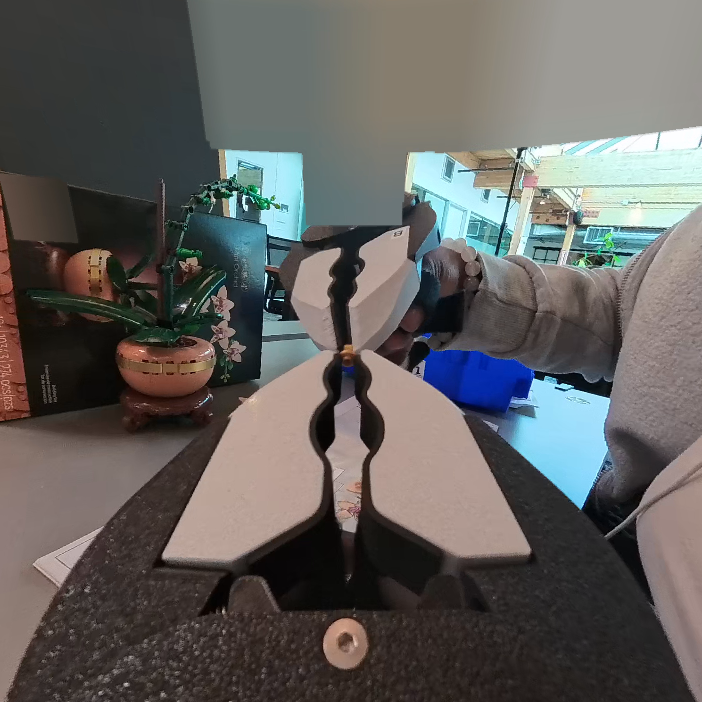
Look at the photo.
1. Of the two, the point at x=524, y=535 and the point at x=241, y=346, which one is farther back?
The point at x=241, y=346
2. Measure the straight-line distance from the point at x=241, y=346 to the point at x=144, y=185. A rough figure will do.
Approx. 22 cm
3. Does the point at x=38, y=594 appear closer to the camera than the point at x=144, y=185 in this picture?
Yes
